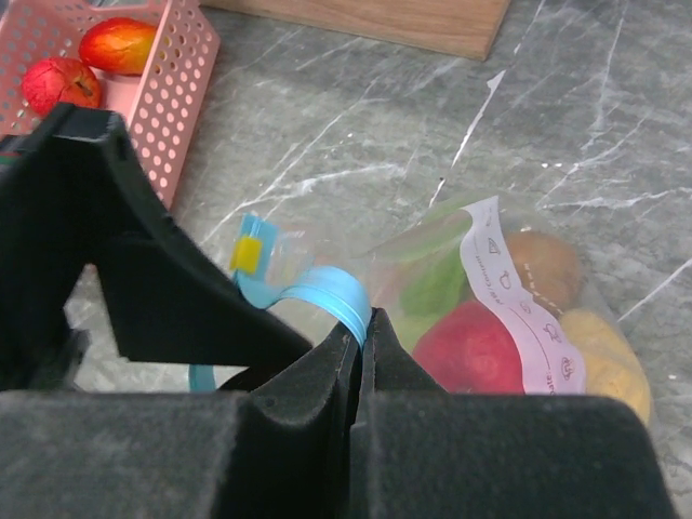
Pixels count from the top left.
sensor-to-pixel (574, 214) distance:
0.35 m
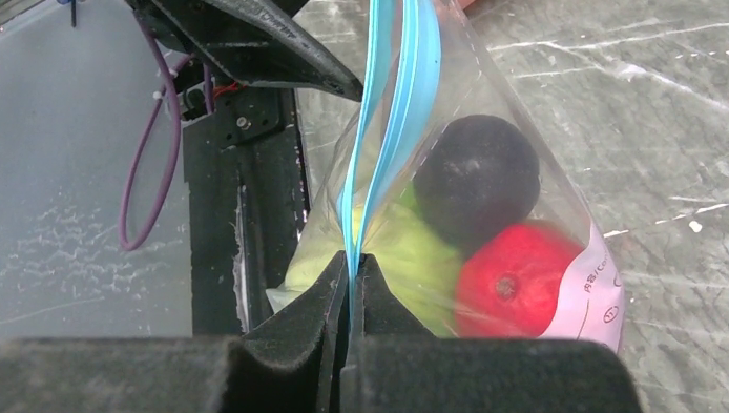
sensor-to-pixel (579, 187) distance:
0.31 m
